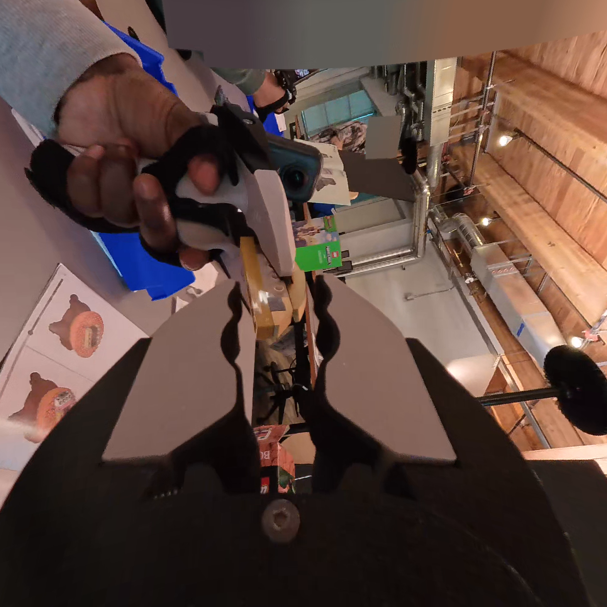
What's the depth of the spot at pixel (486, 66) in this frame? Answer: 3883 millimeters
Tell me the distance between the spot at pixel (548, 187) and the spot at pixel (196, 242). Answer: 4776 millimeters
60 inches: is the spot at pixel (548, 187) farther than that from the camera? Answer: yes
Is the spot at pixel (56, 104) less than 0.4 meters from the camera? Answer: yes
